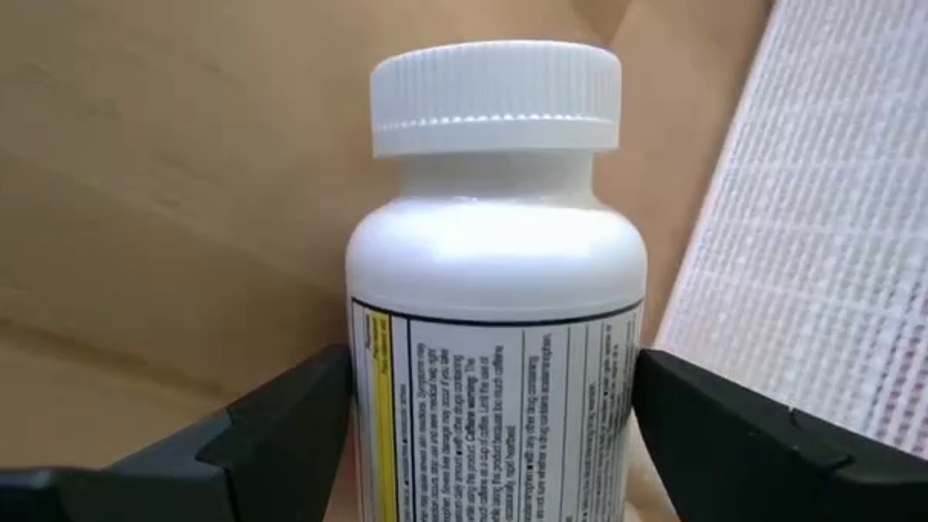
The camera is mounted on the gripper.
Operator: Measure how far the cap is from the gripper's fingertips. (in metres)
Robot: Roughly 0.058 m.
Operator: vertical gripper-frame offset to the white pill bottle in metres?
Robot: 0.024 m up in the wrist view.
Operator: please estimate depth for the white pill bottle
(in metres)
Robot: Close to 0.080 m.
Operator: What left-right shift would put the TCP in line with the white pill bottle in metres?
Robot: 0.003 m to the left, approximately.
